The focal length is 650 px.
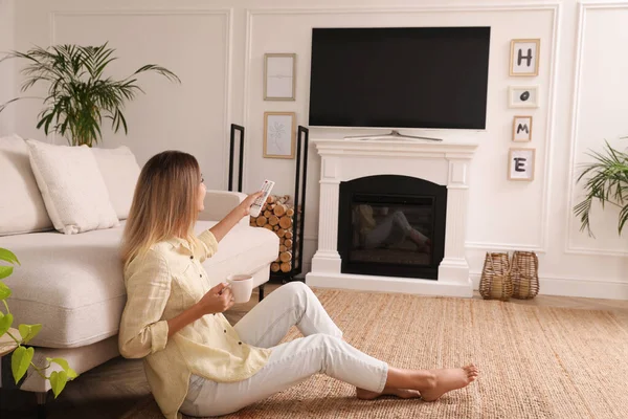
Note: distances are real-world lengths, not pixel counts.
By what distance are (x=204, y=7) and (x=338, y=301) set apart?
2507 mm

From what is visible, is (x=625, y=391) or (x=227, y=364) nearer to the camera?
(x=227, y=364)

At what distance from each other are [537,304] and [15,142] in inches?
126

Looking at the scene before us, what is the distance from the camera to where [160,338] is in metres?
1.81

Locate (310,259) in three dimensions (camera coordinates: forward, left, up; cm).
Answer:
(490, 3, -38)

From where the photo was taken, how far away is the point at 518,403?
2.27m

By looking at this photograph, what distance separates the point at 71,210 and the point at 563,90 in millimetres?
3358

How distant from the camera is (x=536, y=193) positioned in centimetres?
456

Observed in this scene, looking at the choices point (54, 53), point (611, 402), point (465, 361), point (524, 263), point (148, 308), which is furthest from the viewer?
point (54, 53)

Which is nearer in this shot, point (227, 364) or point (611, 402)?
point (227, 364)

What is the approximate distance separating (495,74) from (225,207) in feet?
7.19

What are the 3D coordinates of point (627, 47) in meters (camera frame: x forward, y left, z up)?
(4.38, -2.12, 1.09)

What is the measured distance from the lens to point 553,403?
229 cm

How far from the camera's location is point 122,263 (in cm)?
208

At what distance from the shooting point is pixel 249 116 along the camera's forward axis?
4930mm

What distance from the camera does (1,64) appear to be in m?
5.05

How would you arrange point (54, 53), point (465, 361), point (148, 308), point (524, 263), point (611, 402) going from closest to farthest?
1. point (148, 308)
2. point (611, 402)
3. point (465, 361)
4. point (524, 263)
5. point (54, 53)

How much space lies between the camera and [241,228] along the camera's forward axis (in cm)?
346

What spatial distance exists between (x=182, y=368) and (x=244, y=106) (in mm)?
3308

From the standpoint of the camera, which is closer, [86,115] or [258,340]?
[258,340]

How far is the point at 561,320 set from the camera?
12.0 feet

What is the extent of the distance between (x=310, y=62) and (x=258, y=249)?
2007 millimetres

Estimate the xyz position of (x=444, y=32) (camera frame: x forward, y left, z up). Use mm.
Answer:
(4598, -926, 1253)
